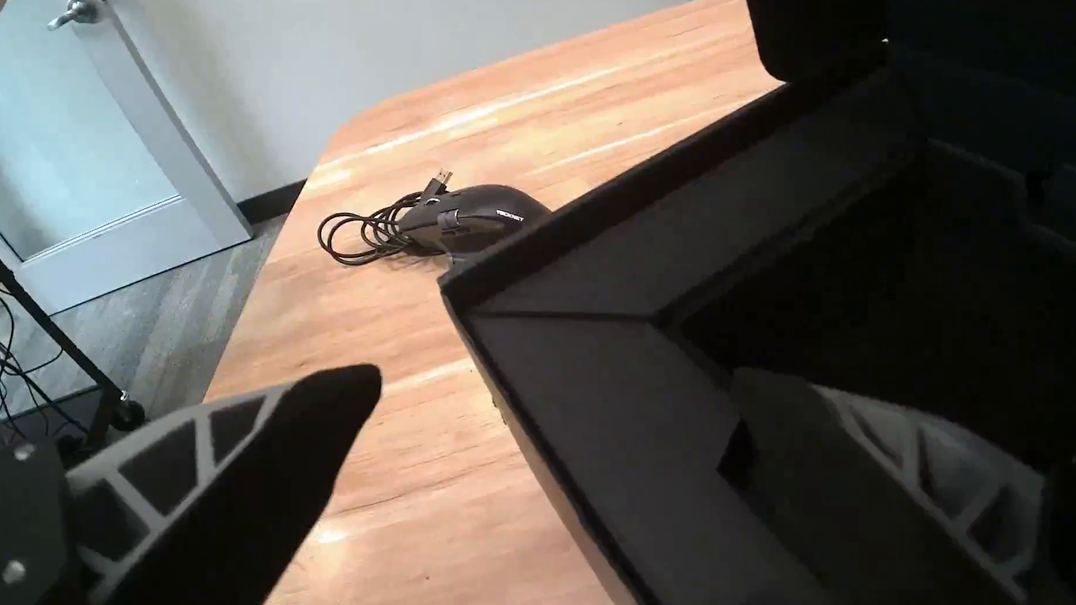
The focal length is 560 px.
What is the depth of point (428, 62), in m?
1.985
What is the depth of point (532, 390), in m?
0.141
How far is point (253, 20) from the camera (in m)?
1.787
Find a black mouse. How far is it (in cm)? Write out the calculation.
Pixel: (460, 221)
Edges: (403, 233), (543, 205)
Size in the image = sqrt((543 - 403)^2 + (233 - 205)^2) = 143 px
Physical size ≈ 10.7 cm
Distance from the camera = focal length * physical size / size in the image = 560 * 10.7 / 143 = 41.9 cm
